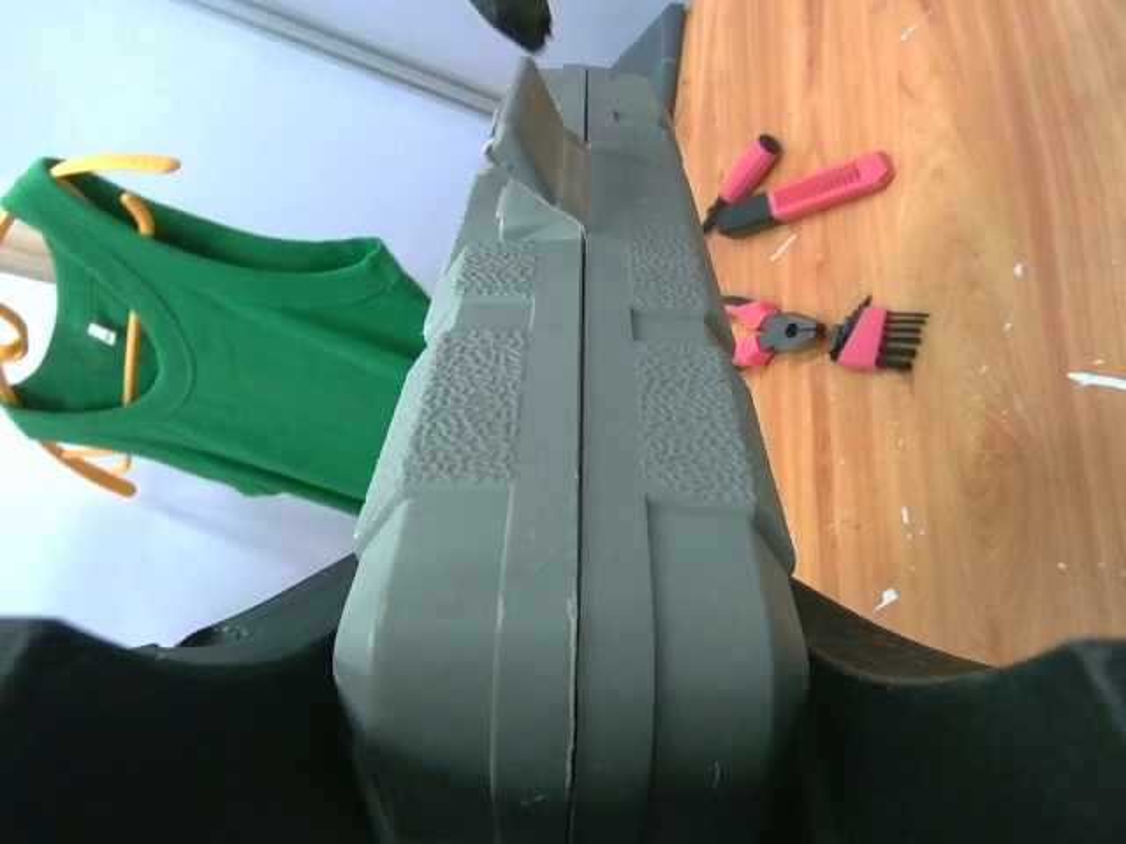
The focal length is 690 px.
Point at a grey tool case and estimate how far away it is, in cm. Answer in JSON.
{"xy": [505, 616], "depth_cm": 6.0}
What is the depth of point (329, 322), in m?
0.458
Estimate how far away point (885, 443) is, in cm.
35.9
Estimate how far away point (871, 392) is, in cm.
37.6
